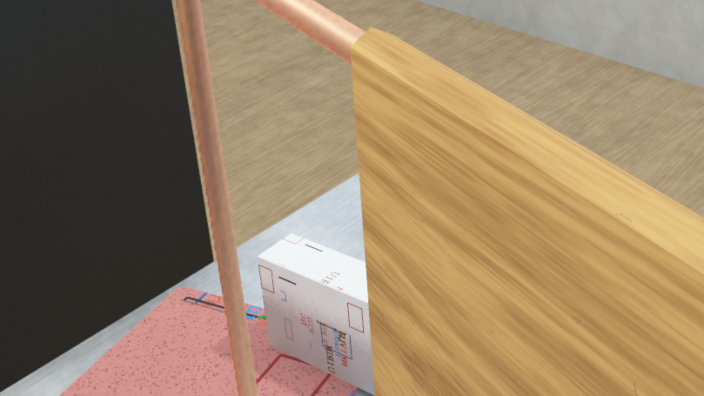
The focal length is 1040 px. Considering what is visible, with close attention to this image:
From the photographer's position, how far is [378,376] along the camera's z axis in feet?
1.18

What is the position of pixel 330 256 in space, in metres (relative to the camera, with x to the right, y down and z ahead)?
(-0.017, 0.046, 0.825)

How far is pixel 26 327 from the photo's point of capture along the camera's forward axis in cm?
127.6

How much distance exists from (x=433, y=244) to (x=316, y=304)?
1.738ft

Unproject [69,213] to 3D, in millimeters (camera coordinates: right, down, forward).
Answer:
(-347, 19, 1274)

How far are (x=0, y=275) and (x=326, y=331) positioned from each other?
567 millimetres

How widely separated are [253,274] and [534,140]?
0.75 metres

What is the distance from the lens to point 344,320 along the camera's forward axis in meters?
0.80

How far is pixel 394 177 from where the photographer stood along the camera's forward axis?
0.30m

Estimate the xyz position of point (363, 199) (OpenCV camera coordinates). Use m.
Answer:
(0.004, 0.001, 0.326)

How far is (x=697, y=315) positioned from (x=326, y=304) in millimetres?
612

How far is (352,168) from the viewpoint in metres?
2.83

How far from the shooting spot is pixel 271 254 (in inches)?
32.81

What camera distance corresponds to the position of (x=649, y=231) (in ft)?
0.68

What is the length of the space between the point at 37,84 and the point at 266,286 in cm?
49.2

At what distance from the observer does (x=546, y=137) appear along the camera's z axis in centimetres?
23.8

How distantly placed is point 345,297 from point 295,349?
0.10 metres

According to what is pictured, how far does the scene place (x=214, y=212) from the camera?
0.50 metres
